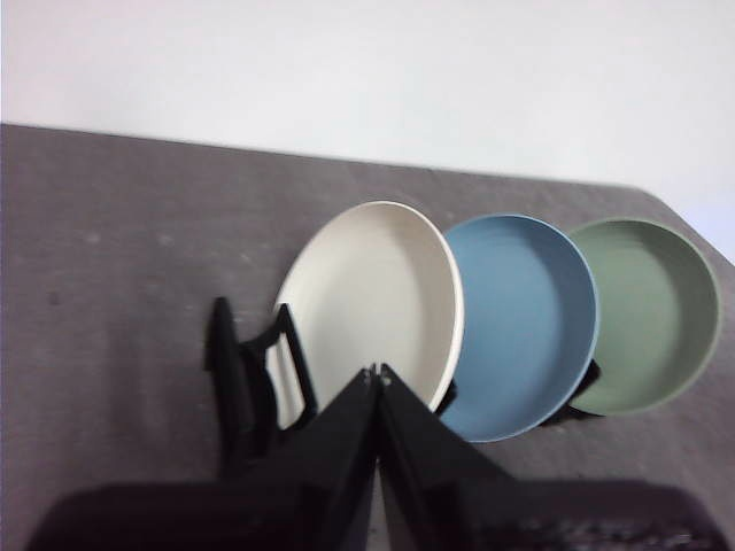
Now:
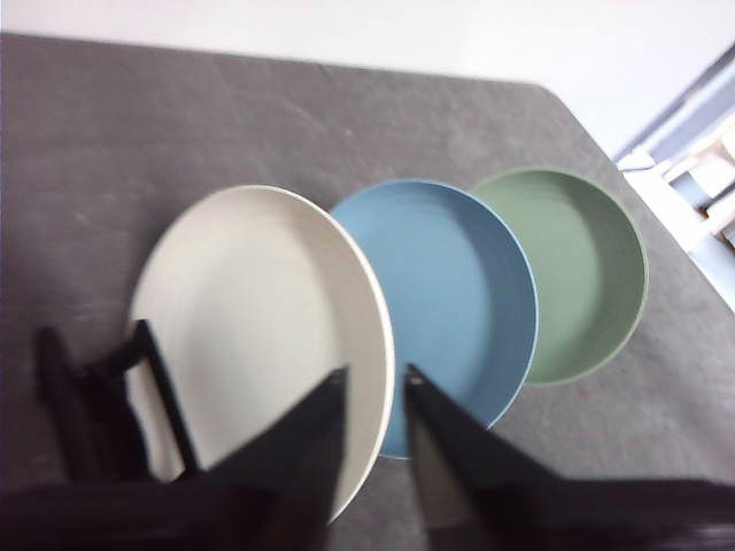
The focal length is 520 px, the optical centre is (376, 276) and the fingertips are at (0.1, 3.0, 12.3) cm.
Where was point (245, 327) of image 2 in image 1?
[356, 316]
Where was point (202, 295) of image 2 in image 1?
[327, 296]
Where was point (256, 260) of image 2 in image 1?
[368, 263]
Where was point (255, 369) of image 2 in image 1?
[361, 347]
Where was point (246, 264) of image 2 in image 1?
[360, 268]
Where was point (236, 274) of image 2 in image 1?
[352, 277]
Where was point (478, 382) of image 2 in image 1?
[549, 382]
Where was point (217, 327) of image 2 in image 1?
[335, 319]
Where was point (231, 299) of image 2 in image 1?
[347, 296]
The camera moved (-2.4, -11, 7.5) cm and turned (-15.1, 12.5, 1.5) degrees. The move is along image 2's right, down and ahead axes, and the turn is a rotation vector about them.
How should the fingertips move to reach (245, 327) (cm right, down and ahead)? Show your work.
Match in image 1: (356, 316)
Lens distortion: small
Without the rotation = (356, 316) rotated by (15.1, -12.5, -1.5) degrees = (237, 178)
Parallax in y = 178 - 327 = -149 px
Pixels from centre = 178 - 276 = -98 px
Depth = (focal length * move down - pixels from centre * move ahead) / parallax = (520 * (-11) - (-98) * 7.5) / (-149) = (-5720 - (-735)) / (-149) = -4985 / (-149) = 33.5 cm
Right of the camera = (x - centre x) * depth / focal length = (245 - 376) * 33.5 / 520 = -8.4 cm
Down from the camera = (y - centre y) * depth / focal length = (327 - 276) * 33.5 / 520 = 3.3 cm
From the fingertips = (right, down, depth) - fingertips = (-8.4, 3.3, 33.5) - (0.1, 3.0, 12.3) = (-8.5, 0.3, 21.2) cm
Between the fingers? no
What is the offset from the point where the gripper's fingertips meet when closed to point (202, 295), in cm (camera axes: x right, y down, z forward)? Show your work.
Match in image 1: (327, 296)
Lens distortion: small
Without the rotation = (327, 296) rotated by (15.1, -12.5, -1.5) degrees = (203, 157)
Parallax in y = 157 - 295 = -138 px
Pixels from centre = 157 - 276 = -119 px
Depth = (focal length * move down - pixels from centre * move ahead) / parallax = (520 * (-11) - (-119) * 7.5) / (-138) = (-5720 - (-892.5)) / (-138) = -4827.5 / (-138) = 35.0 cm
Right of the camera = (x - centre x) * depth / focal length = (202 - 376) * 35.0 / 520 = -11.7 cm
Down from the camera = (y - centre y) * depth / focal length = (295 - 276) * 35.0 / 520 = 1.3 cm
From the fingertips = (right, down, depth) - fingertips = (-11.7, 1.3, 35.0) - (0.1, 3.0, 12.3) = (-11.8, -1.7, 22.7) cm
Between the fingers? no
